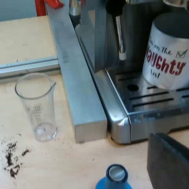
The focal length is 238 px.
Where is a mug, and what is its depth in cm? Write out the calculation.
Position in the image: (167, 55)
Endpoints: (165, 13), (165, 89)
Span in the image = 89 - 13 = 76 px
Actual span ≈ 11.5 cm
Distance from the camera = focal length · actual span / span in the image = 238 · 11.5 / 76 = 36.0 cm
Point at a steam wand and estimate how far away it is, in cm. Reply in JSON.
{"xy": [120, 35], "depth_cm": 38.3}
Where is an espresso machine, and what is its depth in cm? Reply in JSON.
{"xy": [98, 35], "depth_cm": 38.8}
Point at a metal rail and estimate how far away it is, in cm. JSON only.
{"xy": [75, 78], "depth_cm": 43.2}
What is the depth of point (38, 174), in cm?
36.6
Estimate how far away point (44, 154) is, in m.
0.390
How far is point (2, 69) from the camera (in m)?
0.521
